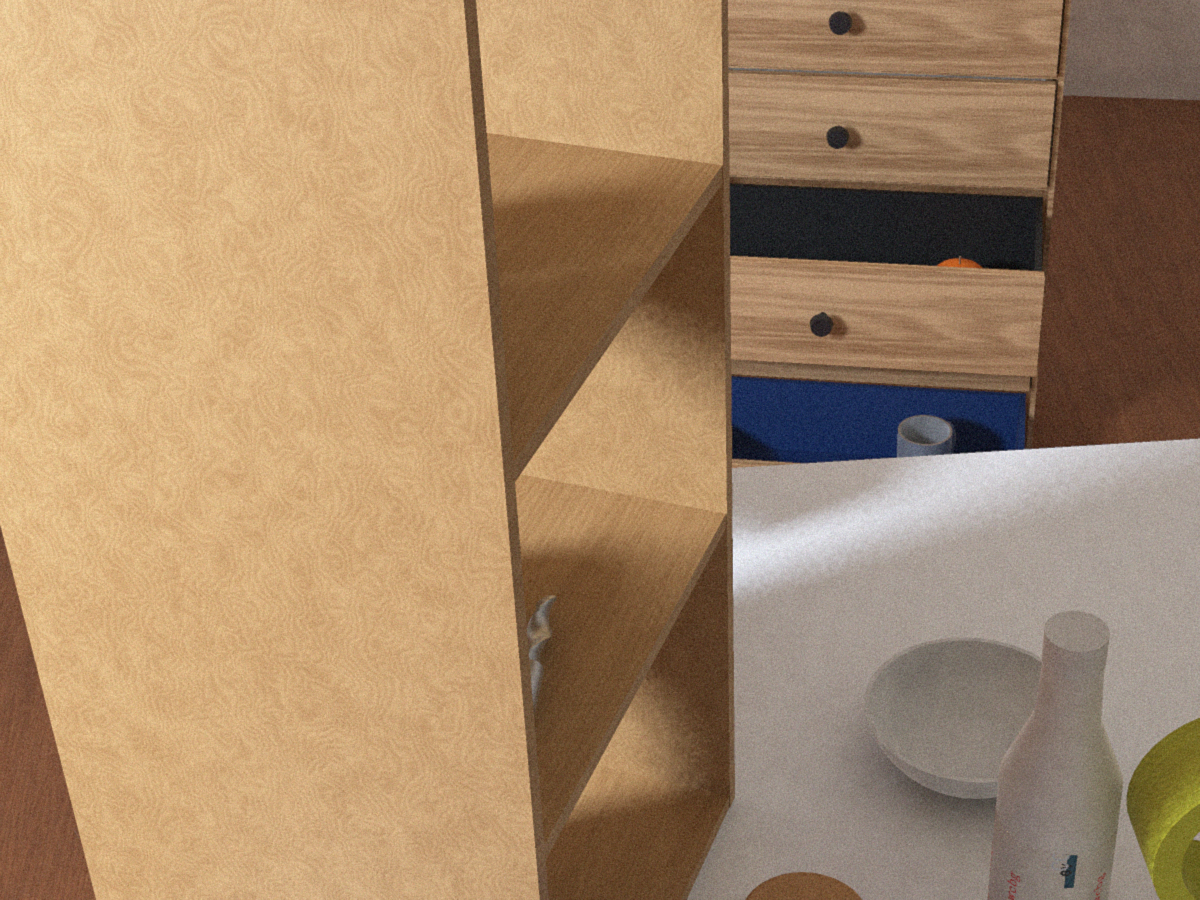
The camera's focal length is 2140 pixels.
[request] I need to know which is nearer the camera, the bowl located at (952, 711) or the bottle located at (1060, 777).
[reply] bottle
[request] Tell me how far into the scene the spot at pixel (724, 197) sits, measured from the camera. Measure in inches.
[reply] 39.6
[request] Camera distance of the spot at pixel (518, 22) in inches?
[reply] 39.0
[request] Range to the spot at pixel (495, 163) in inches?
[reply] 39.6
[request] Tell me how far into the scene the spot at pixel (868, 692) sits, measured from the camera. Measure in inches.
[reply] 49.2
